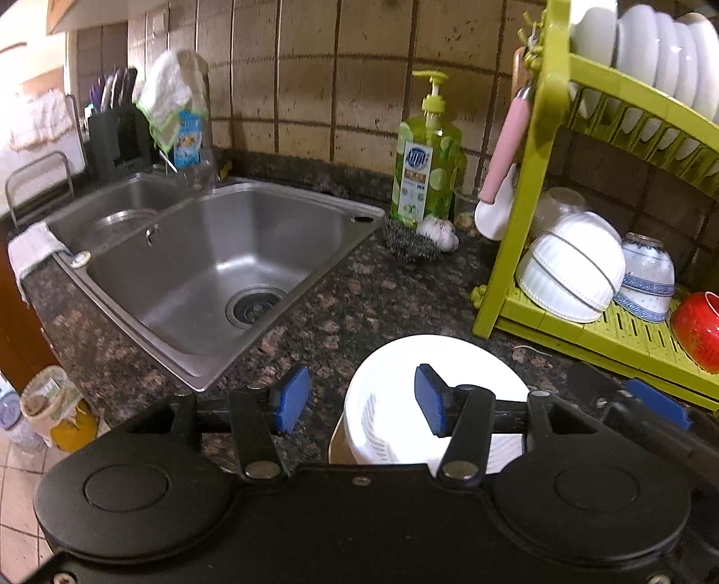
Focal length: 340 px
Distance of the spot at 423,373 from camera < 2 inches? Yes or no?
No.

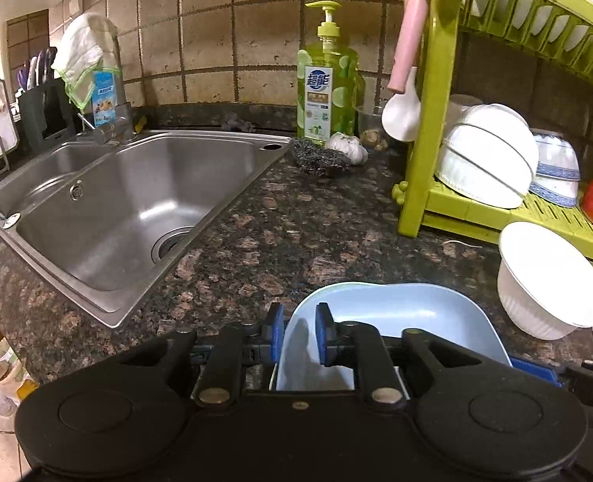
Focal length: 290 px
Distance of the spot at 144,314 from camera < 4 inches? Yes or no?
No.

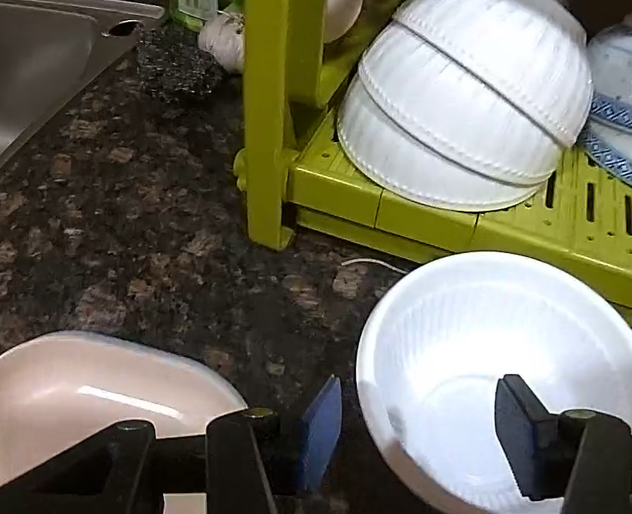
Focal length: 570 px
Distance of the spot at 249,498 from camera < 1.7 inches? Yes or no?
No.

